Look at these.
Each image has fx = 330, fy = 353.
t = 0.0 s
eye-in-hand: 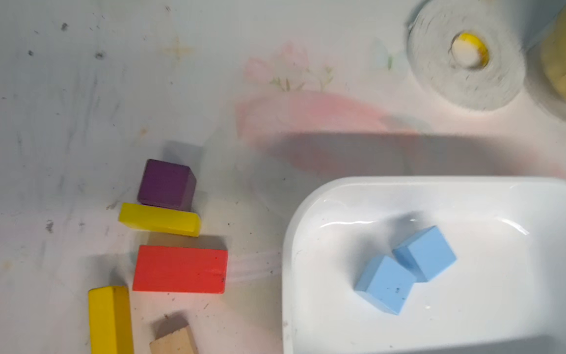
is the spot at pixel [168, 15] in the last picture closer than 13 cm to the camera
No.
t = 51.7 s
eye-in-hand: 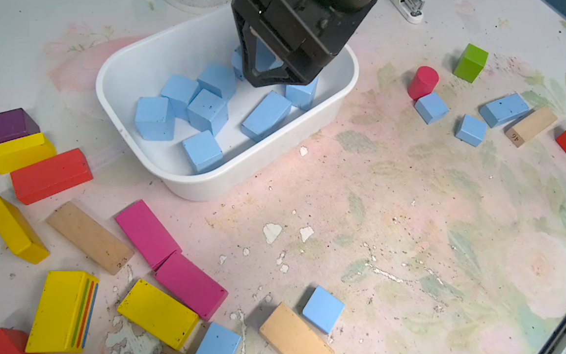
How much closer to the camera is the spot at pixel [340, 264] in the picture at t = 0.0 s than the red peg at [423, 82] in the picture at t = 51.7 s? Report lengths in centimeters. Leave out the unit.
13.5
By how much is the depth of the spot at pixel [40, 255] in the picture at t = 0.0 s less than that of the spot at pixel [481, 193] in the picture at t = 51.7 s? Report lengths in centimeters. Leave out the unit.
11.2
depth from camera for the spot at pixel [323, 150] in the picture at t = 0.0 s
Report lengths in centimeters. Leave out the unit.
29.8
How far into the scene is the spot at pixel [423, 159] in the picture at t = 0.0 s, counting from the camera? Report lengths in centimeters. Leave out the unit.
30.1
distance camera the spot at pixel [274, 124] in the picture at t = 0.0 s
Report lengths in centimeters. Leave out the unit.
30.4
